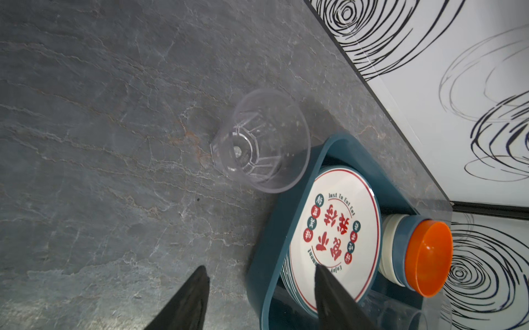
- If the gripper is at the image centre, which way, left or right, must it move in the image to reach the orange bowl at (430, 245)?
- right
- Seen through the back of a slide of this image, which side holds the orange bowl at (430, 245), left or right?
- left
